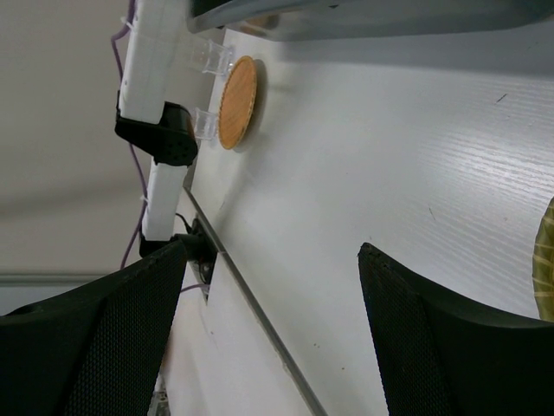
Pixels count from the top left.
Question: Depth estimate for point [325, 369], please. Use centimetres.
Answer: 37.2cm.

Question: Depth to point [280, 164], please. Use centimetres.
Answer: 51.5cm.

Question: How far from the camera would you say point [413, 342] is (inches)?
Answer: 3.3in.

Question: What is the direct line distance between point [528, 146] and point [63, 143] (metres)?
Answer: 0.930m.

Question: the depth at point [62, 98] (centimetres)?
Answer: 78.9cm.

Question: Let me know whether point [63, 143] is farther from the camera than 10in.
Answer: Yes.

